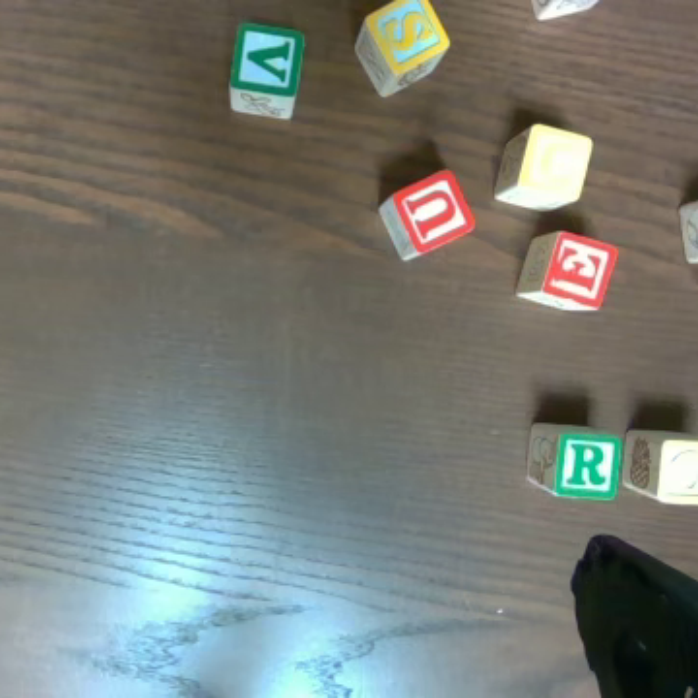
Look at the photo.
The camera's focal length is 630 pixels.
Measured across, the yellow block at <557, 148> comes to 2.8 cm.
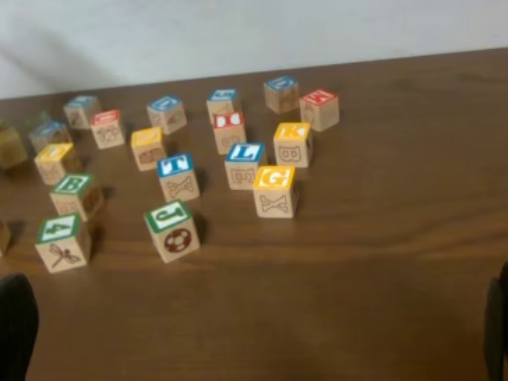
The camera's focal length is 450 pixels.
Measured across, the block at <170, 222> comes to 3.1 cm.
